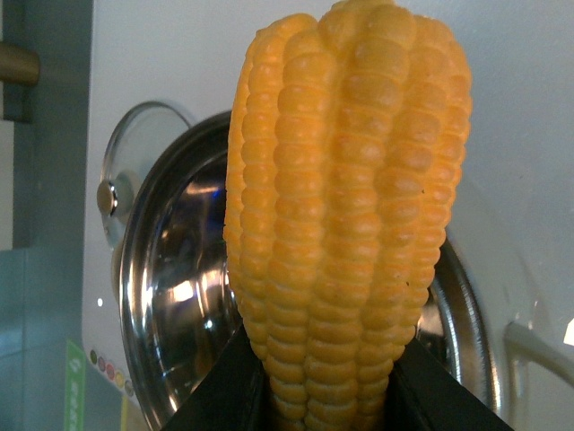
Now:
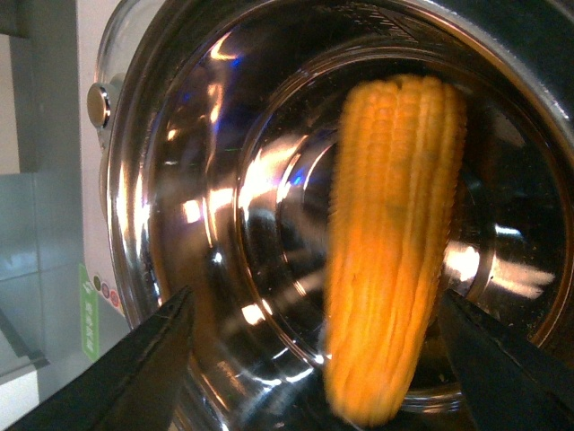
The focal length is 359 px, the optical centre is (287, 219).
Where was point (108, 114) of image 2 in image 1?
[115, 205]
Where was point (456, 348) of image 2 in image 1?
on the gripper
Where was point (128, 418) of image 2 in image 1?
on the gripper
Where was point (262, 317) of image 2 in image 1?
hidden
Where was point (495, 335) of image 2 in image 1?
on the gripper
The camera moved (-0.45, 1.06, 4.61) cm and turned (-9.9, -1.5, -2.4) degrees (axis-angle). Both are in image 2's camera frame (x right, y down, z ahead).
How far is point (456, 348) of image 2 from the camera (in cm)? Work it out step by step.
Match in image 1: it moves with the camera, so can't triangulate
Depth ≈ 9.2 cm
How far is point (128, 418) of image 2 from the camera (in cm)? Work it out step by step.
Match in image 1: it moves with the camera, so can't triangulate
Depth ≈ 6.7 cm
